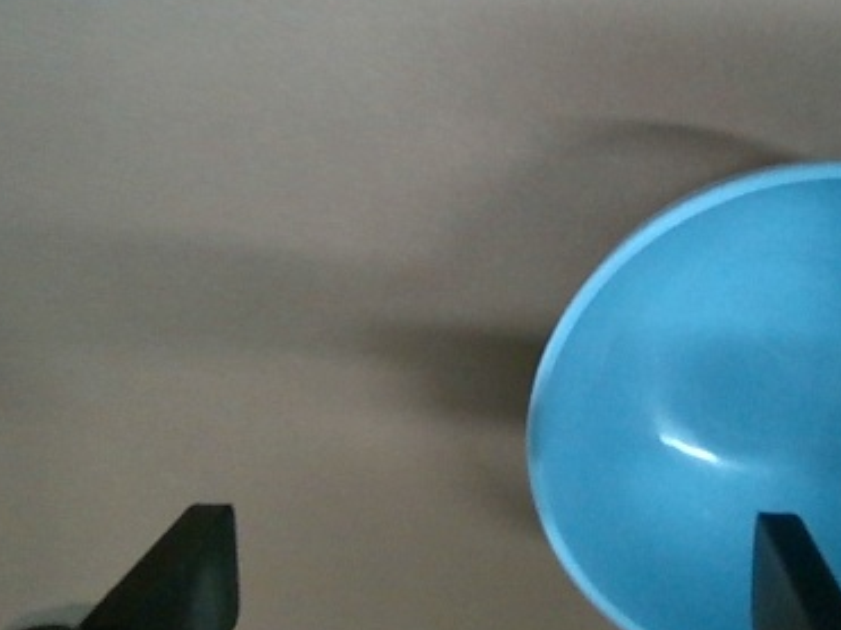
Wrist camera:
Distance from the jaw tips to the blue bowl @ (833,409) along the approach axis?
0.090 m
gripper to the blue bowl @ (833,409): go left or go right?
right
